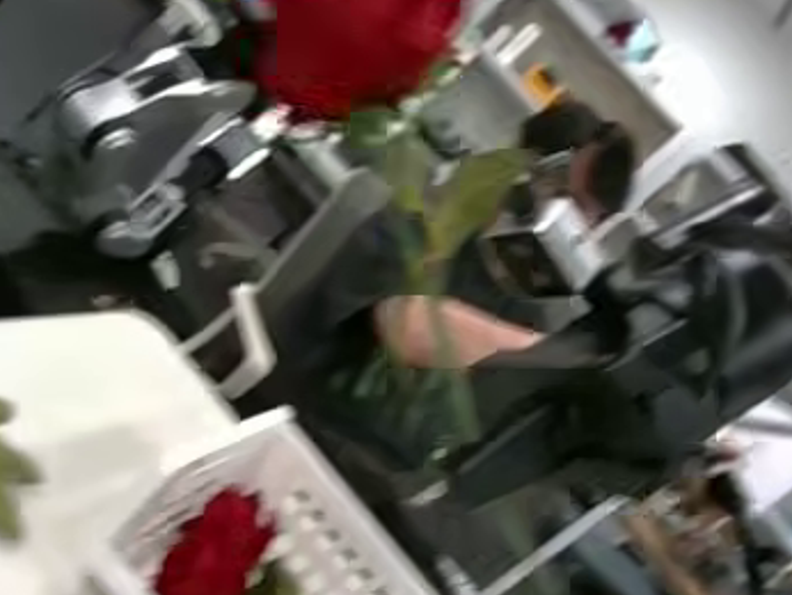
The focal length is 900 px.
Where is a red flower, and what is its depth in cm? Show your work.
Location: (211, 564)
Opposite edges: (174, 543), (247, 577)
Apparent size = √((247 - 174)² + (577 - 543)²) = 81 px
Physical size ≈ 6.7 cm
Depth = focal length · physical size / apparent size = 900 · 6.7 / 81 = 74.4 cm
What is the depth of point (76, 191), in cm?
221.0
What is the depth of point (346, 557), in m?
0.89
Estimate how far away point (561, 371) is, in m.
0.40
